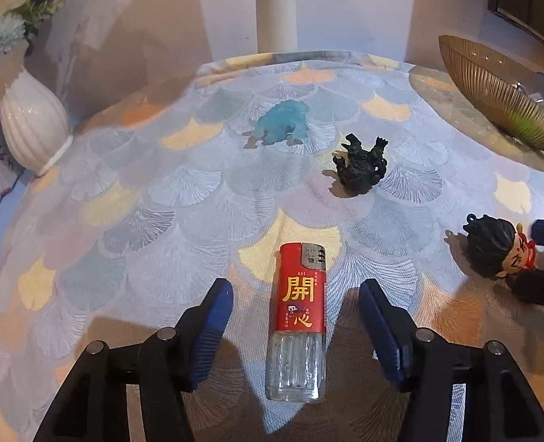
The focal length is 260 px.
Who's farther from the camera here, the spot at pixel [337, 37] or the spot at pixel [243, 393]? the spot at pixel [337, 37]
whether the spot at pixel [334, 395] is farther from the viewer than the spot at pixel [502, 186] no
Which sits further from the lens, the spot at pixel [252, 120] or the spot at pixel [357, 186]? the spot at pixel [252, 120]
